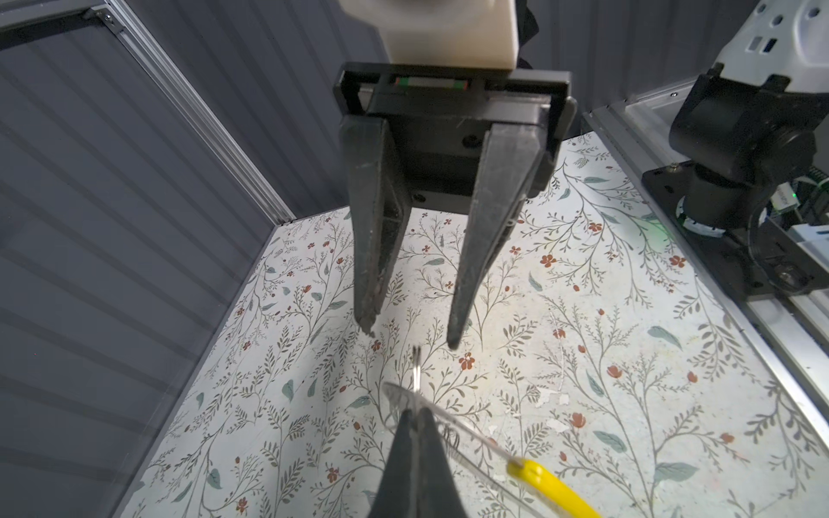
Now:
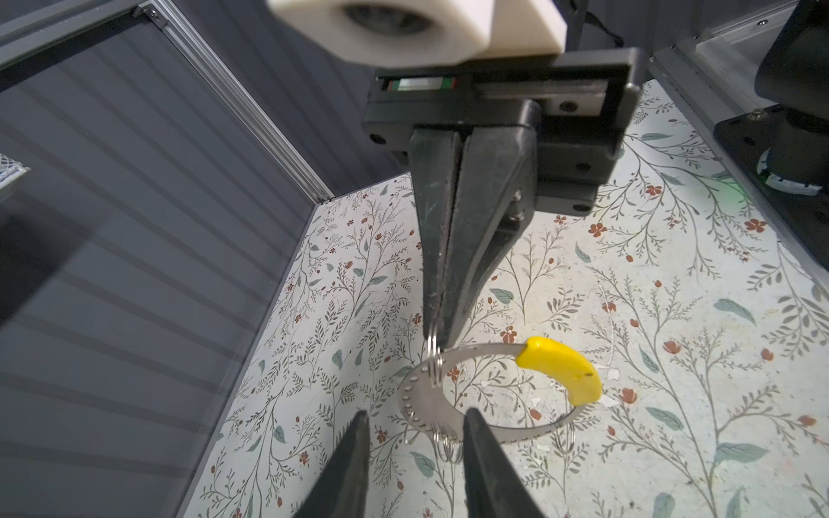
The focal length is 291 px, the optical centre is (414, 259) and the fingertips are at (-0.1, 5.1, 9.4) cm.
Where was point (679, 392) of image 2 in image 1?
[622, 414]
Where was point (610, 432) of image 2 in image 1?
[562, 457]
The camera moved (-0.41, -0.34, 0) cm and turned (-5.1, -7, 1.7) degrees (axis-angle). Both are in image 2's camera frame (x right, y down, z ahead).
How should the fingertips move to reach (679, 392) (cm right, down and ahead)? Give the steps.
In image 1: (622, 414)
Lens distortion: small
With the camera's turn undone = (622, 414) rotated by (5.1, 7, -1.7) degrees = (675, 389)
Disparity in x = 675 - 679 = -4 px, too small to triangulate
Depth ≈ 24.0 cm
Right of the camera ≈ 21.9 cm
Down from the camera ≈ 10.3 cm
From the fingertips = (right, down, depth) - fingertips = (21.9, 10.3, 24.0) - (-0.1, 5.1, 9.4) = (22.0, 5.2, 14.6) cm
Between the fingers? no
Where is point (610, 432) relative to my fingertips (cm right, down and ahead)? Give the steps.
In image 1: (562, 457)
Lens distortion: small
With the camera's turn undone = (562, 457) rotated by (5.1, 7, -1.7) degrees = (606, 429)
Disparity in x = 606 - 610 = -4 px, too small to triangulate
Depth ≈ 24.6 cm
Right of the camera ≈ 16.6 cm
Down from the camera ≈ 13.7 cm
From the fingertips = (right, down, depth) - fingertips = (16.6, 13.7, 24.6) - (-0.1, 5.1, 9.4) = (16.7, 8.6, 15.2) cm
Between the fingers? no
